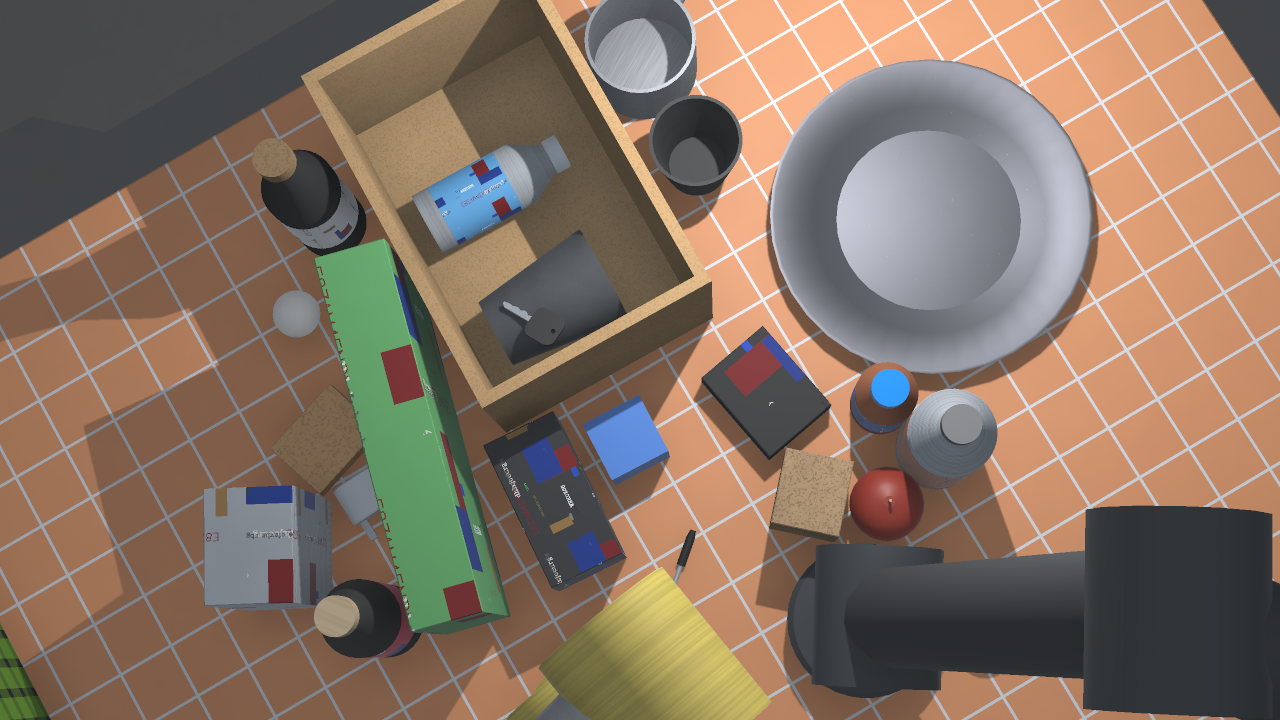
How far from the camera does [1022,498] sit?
65.01 inches

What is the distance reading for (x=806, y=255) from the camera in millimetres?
1674

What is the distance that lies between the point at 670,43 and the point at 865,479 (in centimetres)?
41.5

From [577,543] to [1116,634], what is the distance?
65.2 centimetres

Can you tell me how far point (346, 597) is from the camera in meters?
1.44

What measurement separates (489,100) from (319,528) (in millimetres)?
397

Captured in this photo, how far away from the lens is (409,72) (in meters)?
1.64

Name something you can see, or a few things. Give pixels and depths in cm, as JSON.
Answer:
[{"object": "bottle", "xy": [365, 620], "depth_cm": 146.9}, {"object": "key", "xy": [540, 324], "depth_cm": 160.2}]

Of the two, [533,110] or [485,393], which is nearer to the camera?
[485,393]

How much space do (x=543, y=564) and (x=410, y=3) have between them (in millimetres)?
1301

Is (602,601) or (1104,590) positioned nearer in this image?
(1104,590)

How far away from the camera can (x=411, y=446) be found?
58.44 inches

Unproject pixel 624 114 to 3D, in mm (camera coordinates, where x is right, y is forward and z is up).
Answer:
(-13, 1708, 211)

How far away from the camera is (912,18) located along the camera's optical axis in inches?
67.52

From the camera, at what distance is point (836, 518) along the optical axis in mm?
1579

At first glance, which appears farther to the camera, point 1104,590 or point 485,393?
point 485,393

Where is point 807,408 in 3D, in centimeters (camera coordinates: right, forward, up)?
(13.8, 164.0, -4.0)

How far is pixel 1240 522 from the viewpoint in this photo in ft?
3.26
